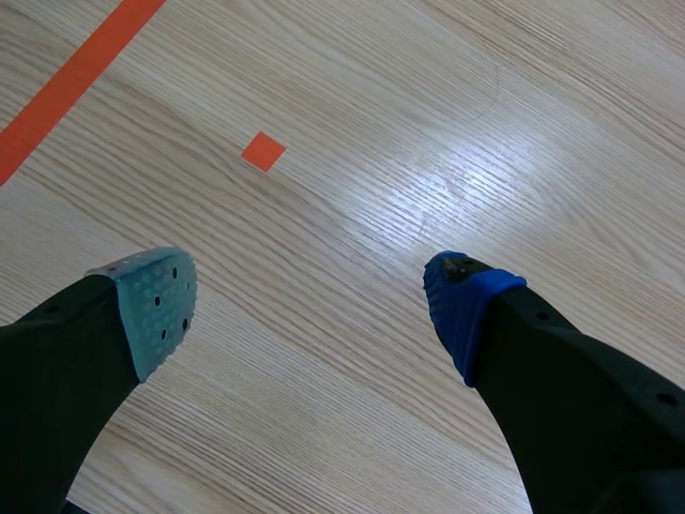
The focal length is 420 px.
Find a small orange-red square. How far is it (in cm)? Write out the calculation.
Position in the image: (262, 152)
Edges: (251, 144), (275, 160)
Size in pixels = sqrt((275 - 251)^2 + (160 - 144)^2) = 29 px
Physical size ≈ 1.9 cm
Depth = focal length * physical size / size in pixels = 420 * 1.9 / 29 = 27.5 cm
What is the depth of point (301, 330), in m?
0.243
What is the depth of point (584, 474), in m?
0.073
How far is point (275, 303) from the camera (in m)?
0.243
